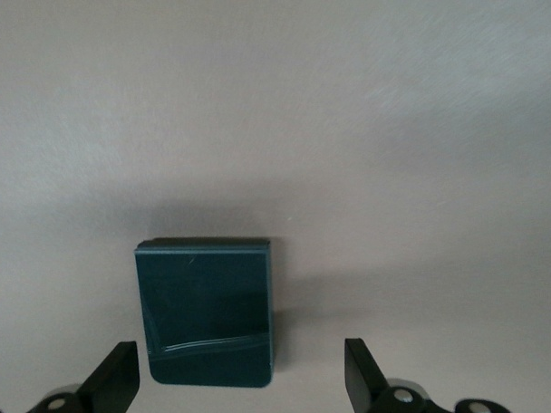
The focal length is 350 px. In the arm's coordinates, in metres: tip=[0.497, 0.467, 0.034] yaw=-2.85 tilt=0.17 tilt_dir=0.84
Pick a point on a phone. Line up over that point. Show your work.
Phone: pixel (204, 310)
Going straight down, the gripper lands at: (248, 327)
Offset right in the image ≈ -0.023 m
Offset up in the image ≈ 0.008 m
Image right, in the arm's axes = (cos(yaw), sin(yaw)) = (cos(-2.85), sin(-2.85)) = (-0.958, -0.287)
Image up, in the arm's axes = (-sin(yaw), cos(yaw)) = (0.287, -0.958)
Move = offset right × image right + offset up × image up = -0.023 × (-0.958, -0.287) + 0.008 × (0.287, -0.958) = (0.024, -0.001) m
New position = tip + move = (0.497, 0.467) + (0.024, -0.001) = (0.521, 0.466) m
Distance to move = √(0.024² + (-0.001)²) = 0.024 m
Lined up before moving (within 0.02 m)? 0.024 ≥ 0.02, so no
